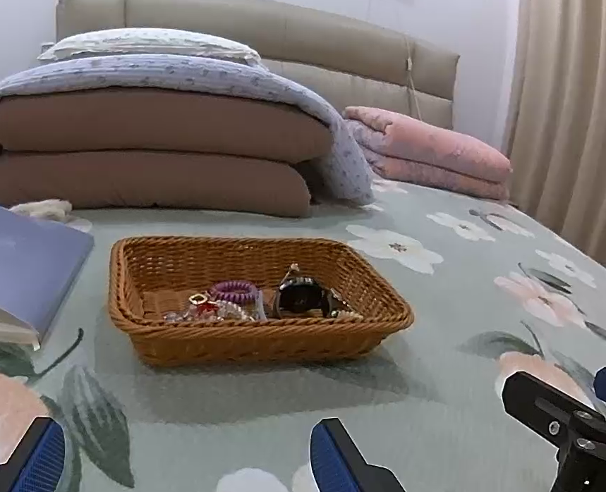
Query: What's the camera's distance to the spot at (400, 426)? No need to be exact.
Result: 36 cm.
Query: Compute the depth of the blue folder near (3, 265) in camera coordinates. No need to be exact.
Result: 39 cm.
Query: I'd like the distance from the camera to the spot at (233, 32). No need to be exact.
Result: 171 cm.
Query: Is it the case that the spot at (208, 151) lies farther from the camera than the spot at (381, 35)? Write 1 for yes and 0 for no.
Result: 0
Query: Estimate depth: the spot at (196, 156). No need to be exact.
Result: 77 cm.
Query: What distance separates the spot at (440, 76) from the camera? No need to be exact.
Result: 208 cm.
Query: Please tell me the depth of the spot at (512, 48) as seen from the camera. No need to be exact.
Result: 231 cm.
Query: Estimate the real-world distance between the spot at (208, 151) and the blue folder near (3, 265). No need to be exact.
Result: 46 cm.
